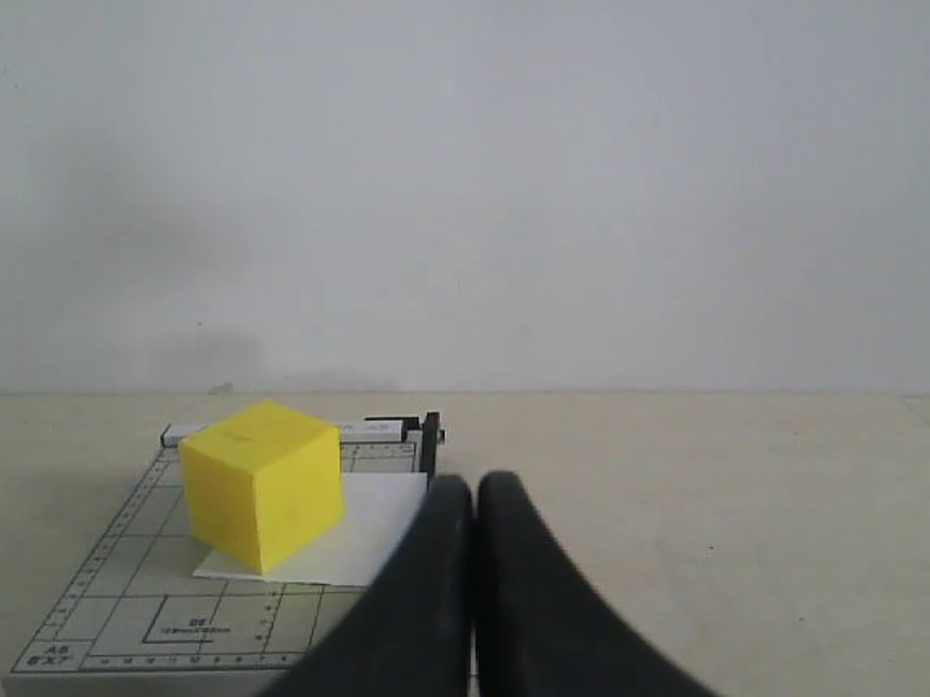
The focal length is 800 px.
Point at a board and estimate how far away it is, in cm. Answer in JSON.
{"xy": [144, 642], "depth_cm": 37.1}
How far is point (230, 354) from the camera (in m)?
0.693
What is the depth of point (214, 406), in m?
0.679
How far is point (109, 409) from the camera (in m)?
0.672
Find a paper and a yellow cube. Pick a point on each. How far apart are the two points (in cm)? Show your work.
Paper: at (353, 552), depth ~ 43.2 cm
Yellow cube: at (262, 468), depth ~ 40.0 cm
Offset across the image ~ 6.5 cm
Depth offset = 43.2 - 40.0 = 3.2 cm
Total distance = sqrt(offset across the image**2 + depth offset**2) = sqrt(6.5**2 + 3.2**2) = 7.2 cm
